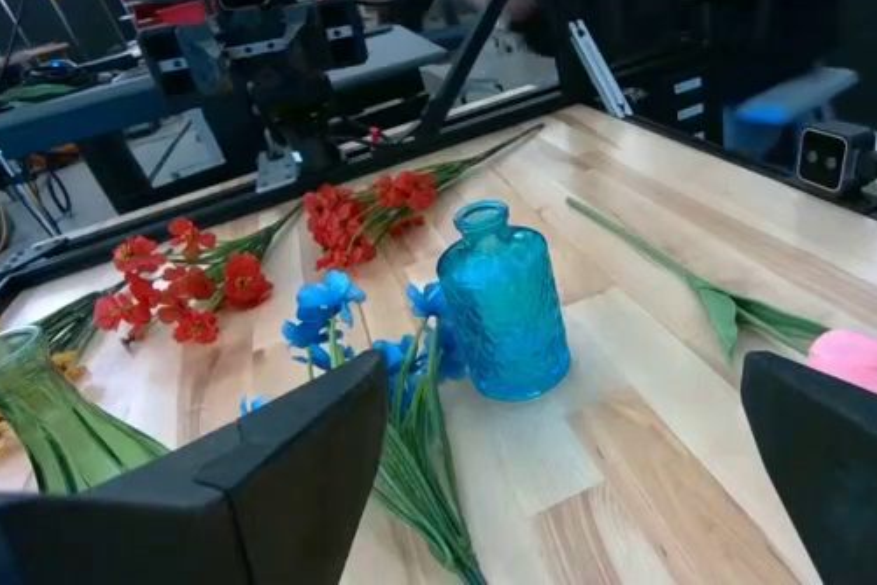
The end effector points straight at the green vase after shifting 212 mm to the left and 108 mm down.
To be level with the green vase, the gripper must still advance 120 mm.
